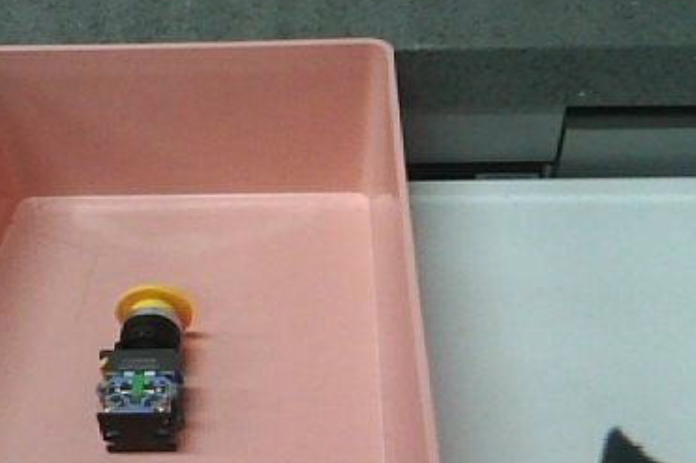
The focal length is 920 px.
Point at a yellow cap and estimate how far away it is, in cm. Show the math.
Location: (151, 293)
Endpoints: (119, 300), (194, 309)
Apparent size = sqrt((194 - 119)**2 + (309 - 300)**2) = 76 px
Real size ~ 3.8 cm
Distance from the camera = focal length * real size / apparent size = 920 * 3.8 / 76 = 46.0 cm
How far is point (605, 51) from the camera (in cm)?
51.6
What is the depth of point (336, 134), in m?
0.540
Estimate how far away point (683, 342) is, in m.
0.469
